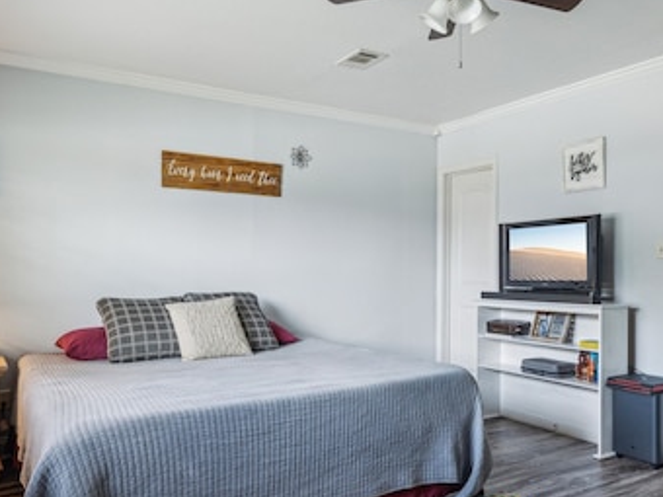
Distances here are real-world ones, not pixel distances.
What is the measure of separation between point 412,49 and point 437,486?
7.92 ft

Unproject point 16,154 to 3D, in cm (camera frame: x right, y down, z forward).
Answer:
(-190, -56, 382)

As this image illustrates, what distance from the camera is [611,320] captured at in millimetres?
3557

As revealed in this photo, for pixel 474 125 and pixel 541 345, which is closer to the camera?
pixel 541 345

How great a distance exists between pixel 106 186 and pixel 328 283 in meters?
1.78

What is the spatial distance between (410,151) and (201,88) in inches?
73.6

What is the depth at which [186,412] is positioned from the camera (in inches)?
86.2

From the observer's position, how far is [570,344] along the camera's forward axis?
395cm

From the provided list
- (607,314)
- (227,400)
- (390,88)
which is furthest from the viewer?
(390,88)

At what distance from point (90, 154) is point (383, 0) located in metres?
2.17

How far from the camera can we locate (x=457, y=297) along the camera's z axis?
17.2 ft

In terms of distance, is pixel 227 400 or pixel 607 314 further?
pixel 607 314

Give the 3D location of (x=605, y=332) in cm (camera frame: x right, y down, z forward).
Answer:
(164, 50, 352)

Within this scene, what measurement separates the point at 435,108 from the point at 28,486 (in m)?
3.86

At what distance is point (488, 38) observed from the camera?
333cm

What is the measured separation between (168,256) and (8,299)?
38.6 inches

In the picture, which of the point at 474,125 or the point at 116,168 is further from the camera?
the point at 474,125

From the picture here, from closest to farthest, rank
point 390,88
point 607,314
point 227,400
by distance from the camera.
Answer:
1. point 227,400
2. point 607,314
3. point 390,88

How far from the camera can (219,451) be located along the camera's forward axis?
220cm

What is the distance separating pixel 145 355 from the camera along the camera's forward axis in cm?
347

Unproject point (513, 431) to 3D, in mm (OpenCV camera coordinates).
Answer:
(1279, 1284, 4126)

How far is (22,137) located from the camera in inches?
151

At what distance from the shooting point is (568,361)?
4.04m
